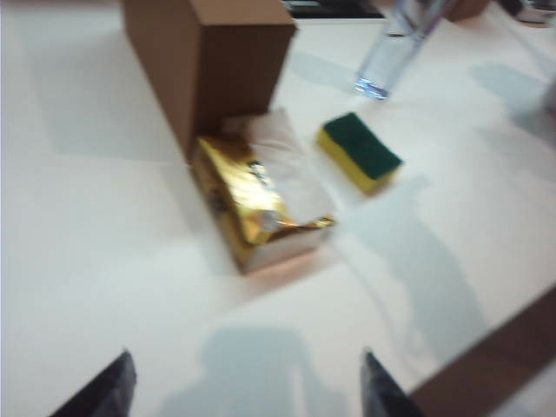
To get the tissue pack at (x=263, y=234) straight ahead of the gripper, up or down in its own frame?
Down
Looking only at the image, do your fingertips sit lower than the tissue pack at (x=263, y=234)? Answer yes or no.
Yes
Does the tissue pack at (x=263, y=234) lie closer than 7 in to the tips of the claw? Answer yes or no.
No
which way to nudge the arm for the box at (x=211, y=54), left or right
left
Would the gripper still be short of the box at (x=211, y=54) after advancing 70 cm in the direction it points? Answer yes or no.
No
